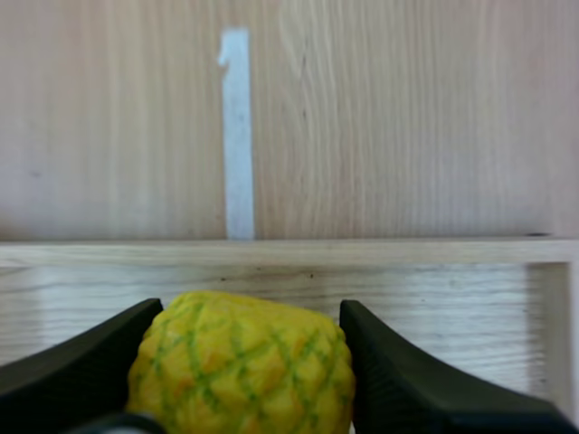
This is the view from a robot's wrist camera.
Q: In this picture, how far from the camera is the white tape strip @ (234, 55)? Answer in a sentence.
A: Relative to the camera, the white tape strip @ (234, 55) sits at a depth of 15.3 centimetres.
